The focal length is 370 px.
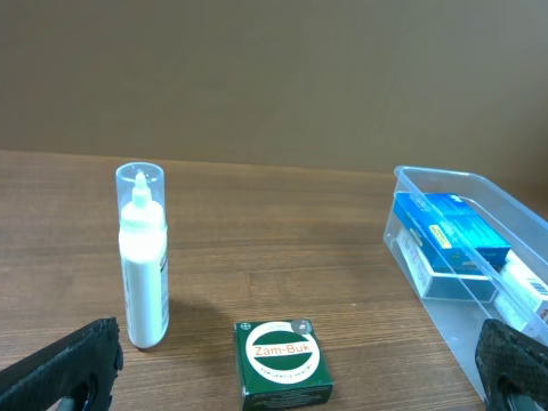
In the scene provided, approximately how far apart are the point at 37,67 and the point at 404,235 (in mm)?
513

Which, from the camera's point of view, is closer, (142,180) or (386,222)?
(142,180)

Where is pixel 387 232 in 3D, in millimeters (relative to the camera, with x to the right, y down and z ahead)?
(148, 35, 472)

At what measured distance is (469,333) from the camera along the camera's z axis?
0.303 metres

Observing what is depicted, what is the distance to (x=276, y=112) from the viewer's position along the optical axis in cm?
58.8

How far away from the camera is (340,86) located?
582 mm

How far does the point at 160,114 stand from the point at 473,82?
20.52 inches

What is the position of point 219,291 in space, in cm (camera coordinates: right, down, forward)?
(-5.1, 8.3, 36.0)

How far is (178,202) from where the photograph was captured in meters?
0.493

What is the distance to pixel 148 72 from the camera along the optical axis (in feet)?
1.730

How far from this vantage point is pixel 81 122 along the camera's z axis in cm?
54.8

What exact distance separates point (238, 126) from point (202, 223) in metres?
0.198

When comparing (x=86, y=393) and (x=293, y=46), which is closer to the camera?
(x=86, y=393)

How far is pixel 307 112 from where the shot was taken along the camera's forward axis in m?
0.596

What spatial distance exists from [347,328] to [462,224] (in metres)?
0.170

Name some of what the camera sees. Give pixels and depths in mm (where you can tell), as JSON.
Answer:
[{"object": "small clear spray bottle", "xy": [143, 272]}, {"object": "small green Zam-Buk box", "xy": [283, 362], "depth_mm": 270}]

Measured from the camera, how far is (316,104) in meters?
0.592

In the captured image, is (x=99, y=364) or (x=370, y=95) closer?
(x=99, y=364)
